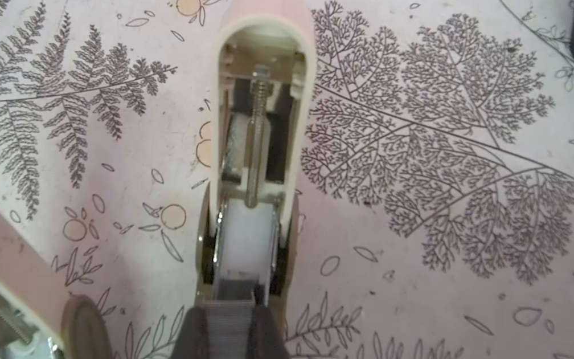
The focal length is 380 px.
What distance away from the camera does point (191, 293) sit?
127 mm

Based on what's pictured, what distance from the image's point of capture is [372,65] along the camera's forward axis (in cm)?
14.8

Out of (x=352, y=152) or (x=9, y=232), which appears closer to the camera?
(x=9, y=232)

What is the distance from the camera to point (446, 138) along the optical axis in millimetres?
145

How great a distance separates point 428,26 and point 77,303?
15.2 cm

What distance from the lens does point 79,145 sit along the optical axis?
0.431 feet

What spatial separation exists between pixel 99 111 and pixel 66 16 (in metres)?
0.044

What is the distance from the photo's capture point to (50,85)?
0.439 ft

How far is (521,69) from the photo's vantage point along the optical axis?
0.504 feet

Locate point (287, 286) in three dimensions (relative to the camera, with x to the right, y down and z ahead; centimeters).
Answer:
(-0.1, 2.7, 11.5)

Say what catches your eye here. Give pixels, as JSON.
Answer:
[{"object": "small cream-and-pink plastic stapler", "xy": [296, 113]}]

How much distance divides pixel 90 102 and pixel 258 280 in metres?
0.088

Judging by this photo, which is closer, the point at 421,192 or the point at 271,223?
the point at 271,223

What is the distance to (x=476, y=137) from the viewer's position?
5.77 inches

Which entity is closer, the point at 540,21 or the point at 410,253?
the point at 410,253

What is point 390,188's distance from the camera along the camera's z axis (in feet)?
0.459

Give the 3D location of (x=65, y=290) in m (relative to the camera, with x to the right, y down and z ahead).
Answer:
(-0.062, 0.029, 0.105)

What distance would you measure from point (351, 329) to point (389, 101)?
0.073 meters
